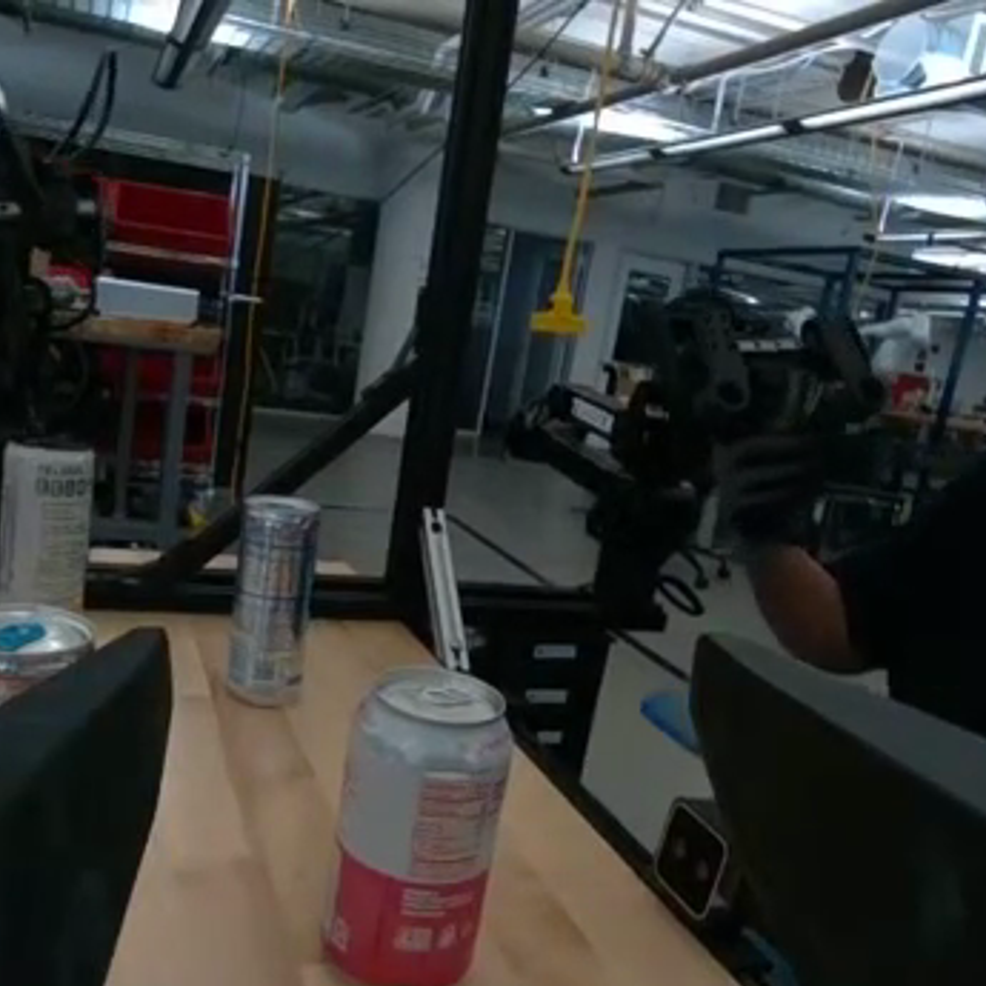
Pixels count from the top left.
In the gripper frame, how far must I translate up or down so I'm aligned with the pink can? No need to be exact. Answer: Moving 177 mm down aligns it.
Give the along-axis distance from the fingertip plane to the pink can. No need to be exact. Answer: 195 mm or so.
